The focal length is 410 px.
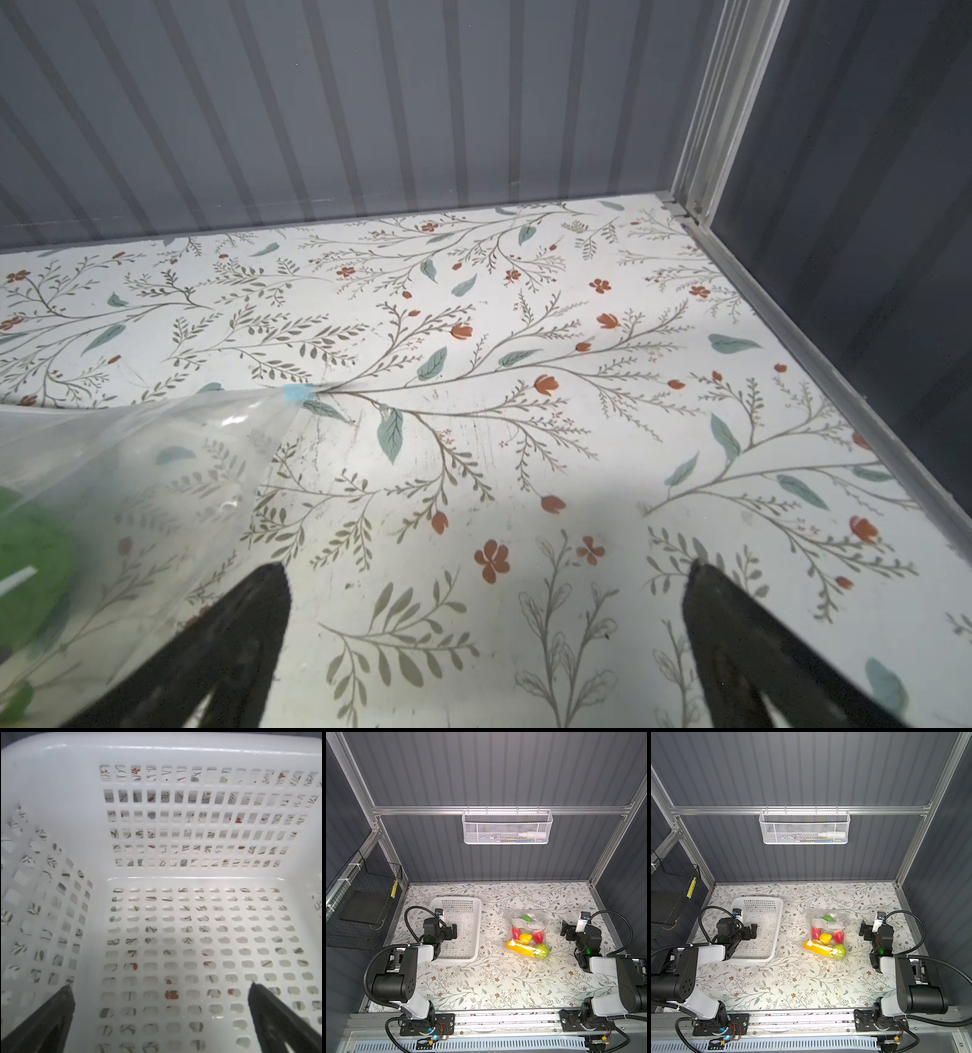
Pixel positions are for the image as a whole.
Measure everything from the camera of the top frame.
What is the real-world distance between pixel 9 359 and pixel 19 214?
0.226m

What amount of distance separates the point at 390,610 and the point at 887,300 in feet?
1.154

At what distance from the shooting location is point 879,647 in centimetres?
16.5

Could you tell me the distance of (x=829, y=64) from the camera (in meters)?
0.291

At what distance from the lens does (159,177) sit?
1.326 feet

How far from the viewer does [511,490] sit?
215 mm

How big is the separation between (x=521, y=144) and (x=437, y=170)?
0.297 ft

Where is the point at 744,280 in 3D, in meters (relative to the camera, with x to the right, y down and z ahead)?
(0.249, -0.076, 0.391)

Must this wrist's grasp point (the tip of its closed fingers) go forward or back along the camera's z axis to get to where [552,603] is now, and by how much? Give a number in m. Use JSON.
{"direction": "forward", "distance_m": 0.084}

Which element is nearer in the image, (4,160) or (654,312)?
(654,312)

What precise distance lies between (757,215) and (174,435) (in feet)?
1.615

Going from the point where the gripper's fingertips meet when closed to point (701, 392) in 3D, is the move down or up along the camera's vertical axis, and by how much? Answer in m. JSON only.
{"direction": "up", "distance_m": 0.033}

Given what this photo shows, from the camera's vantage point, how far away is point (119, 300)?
33.6cm

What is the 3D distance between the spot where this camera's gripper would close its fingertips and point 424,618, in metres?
0.102

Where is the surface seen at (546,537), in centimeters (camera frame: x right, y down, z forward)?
(2.9, 7.7, 19.8)

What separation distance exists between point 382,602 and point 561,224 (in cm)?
32.4

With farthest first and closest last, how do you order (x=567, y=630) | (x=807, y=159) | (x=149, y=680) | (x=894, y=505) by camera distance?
(x=807, y=159) > (x=894, y=505) > (x=567, y=630) > (x=149, y=680)

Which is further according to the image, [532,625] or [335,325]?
[335,325]

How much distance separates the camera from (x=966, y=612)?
0.561 feet

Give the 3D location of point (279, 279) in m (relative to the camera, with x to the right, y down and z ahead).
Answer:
(-0.176, -0.068, 0.348)

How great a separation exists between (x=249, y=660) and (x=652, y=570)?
0.163 metres

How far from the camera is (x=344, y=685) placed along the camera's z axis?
16.5 cm

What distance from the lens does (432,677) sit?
0.541 ft

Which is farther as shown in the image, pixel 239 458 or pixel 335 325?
pixel 335 325

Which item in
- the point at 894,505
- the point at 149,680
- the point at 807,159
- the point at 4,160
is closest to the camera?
the point at 149,680

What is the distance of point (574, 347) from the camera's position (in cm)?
28.0

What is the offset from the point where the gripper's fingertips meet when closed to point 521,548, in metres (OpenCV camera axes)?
(0.017, 0.034, 0.100)
